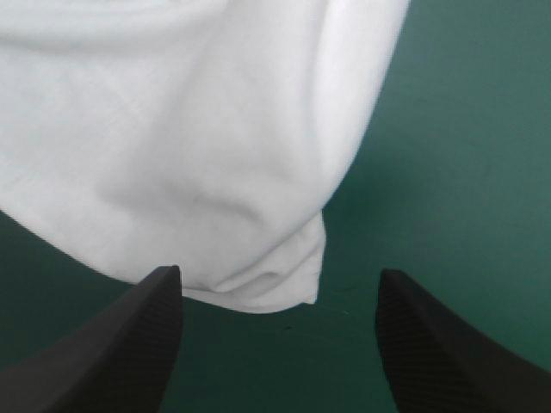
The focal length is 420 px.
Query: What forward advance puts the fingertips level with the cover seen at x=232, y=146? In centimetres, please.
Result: 5.5 centimetres ahead.
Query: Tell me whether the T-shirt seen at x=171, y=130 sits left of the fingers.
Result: yep
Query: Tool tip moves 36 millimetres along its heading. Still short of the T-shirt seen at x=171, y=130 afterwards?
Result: yep
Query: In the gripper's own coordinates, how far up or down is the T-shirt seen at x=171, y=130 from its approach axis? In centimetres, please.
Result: Shift 3.5 centimetres up.
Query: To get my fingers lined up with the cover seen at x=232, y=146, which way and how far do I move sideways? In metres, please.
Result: About 0.018 metres left.
